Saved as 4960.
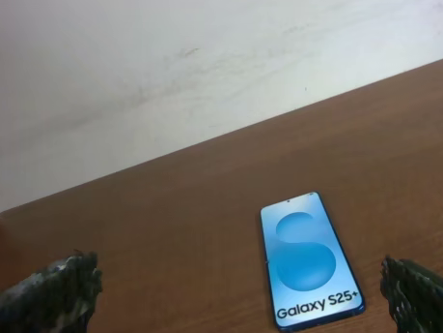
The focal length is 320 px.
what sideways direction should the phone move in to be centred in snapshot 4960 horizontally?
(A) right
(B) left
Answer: (B)
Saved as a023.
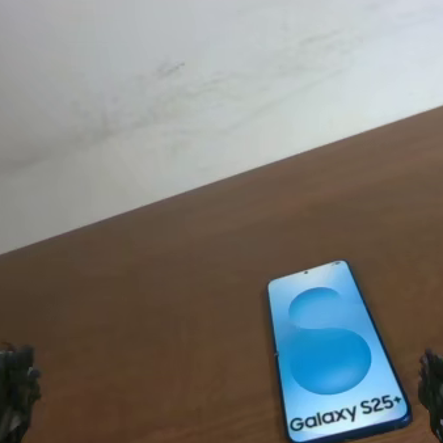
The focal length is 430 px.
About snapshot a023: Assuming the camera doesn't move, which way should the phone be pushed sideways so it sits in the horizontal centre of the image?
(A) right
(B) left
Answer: (B)
